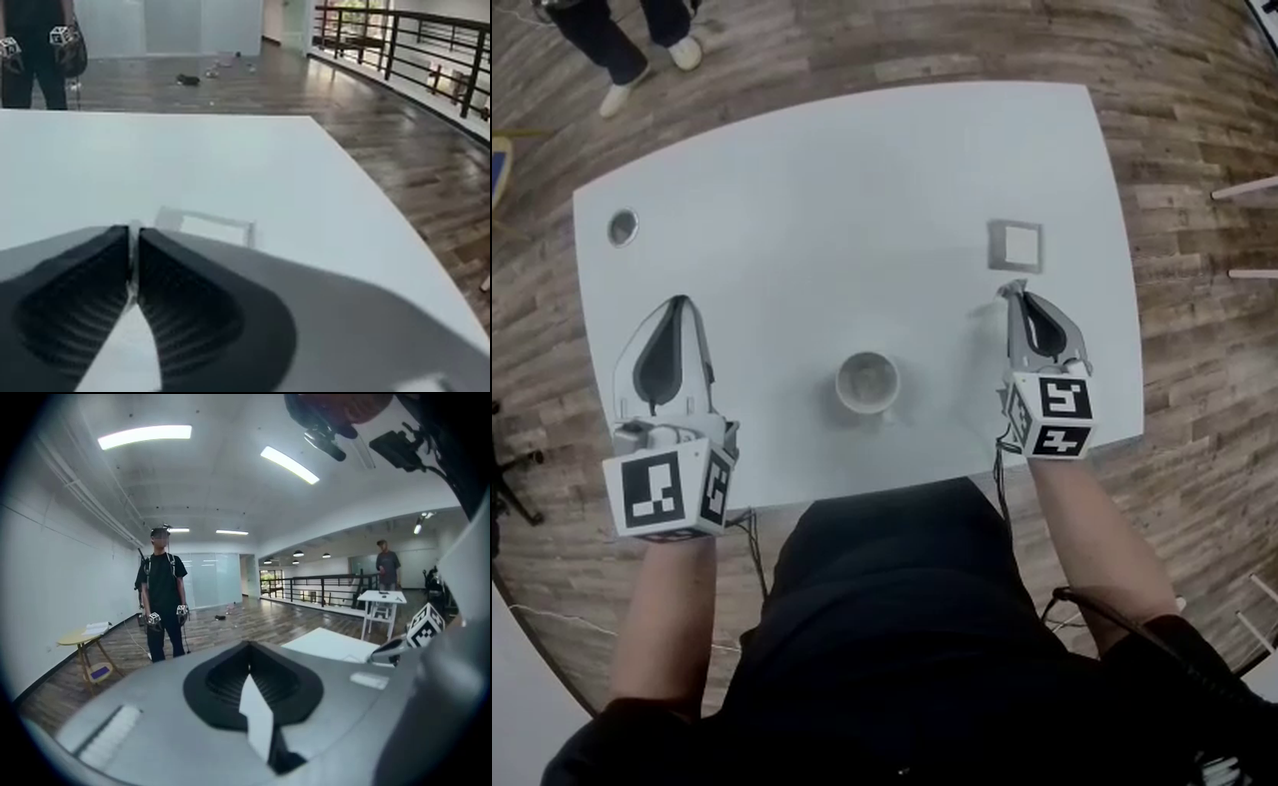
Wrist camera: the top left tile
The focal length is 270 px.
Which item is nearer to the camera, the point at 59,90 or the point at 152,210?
the point at 152,210

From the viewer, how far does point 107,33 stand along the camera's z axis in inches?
129.52

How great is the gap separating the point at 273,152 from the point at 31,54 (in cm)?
125.8

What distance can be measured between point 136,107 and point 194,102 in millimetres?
539

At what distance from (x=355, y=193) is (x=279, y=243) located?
0.117 metres

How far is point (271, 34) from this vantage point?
4.928 meters

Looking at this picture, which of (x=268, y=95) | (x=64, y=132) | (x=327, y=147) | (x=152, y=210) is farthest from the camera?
(x=268, y=95)

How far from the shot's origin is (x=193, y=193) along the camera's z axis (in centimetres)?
25.9

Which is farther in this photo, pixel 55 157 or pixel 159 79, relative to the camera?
pixel 159 79

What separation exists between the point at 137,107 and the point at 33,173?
6.856 ft

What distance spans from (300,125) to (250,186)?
18.1 cm

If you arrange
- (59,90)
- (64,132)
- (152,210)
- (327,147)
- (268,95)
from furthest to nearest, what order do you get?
(268,95)
(59,90)
(327,147)
(64,132)
(152,210)

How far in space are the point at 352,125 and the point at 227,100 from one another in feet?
3.527

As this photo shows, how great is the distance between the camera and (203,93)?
99.13 inches

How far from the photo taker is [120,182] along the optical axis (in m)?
0.248

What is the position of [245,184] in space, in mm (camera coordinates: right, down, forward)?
(0, -11, 284)

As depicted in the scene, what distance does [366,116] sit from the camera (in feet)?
7.832

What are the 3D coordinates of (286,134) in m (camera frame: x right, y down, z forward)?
(0.059, -0.082, 0.388)

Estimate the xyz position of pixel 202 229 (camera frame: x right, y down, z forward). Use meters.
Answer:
(-0.033, 0.027, 0.224)

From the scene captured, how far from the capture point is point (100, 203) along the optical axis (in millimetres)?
220

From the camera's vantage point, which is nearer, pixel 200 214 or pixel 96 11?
pixel 200 214

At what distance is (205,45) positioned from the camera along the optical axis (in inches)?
151.19

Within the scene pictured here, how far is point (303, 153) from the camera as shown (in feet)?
1.145
